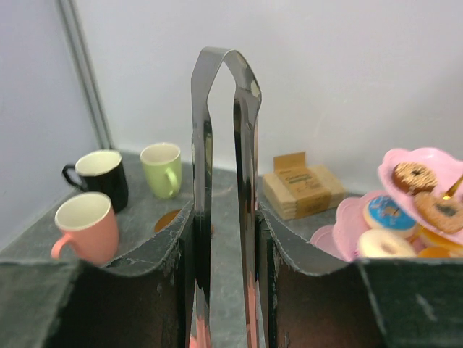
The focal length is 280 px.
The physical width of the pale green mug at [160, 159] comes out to 0.07 metres.
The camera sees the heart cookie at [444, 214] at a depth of 0.28 metres.
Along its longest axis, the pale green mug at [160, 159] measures 0.12 metres.
